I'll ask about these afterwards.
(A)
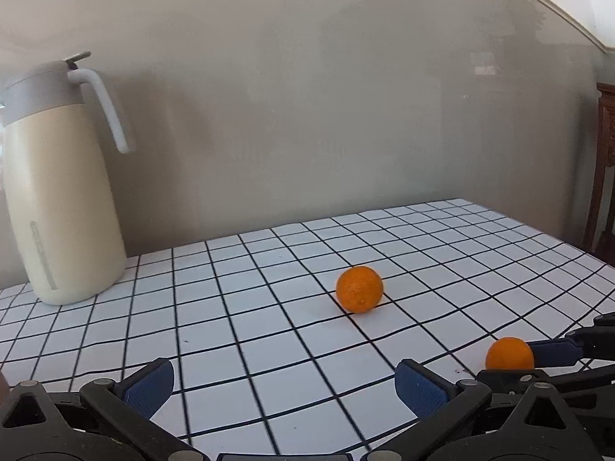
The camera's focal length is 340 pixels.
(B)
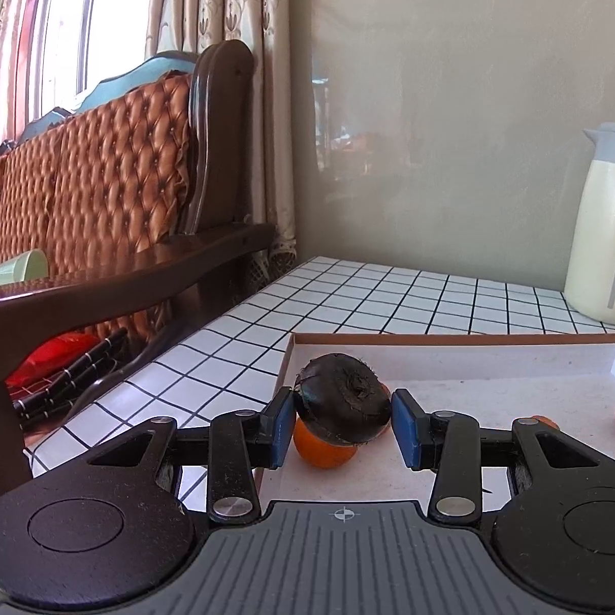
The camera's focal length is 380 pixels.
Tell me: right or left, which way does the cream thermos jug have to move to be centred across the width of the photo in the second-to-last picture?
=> Right.
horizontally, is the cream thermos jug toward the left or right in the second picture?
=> Right.
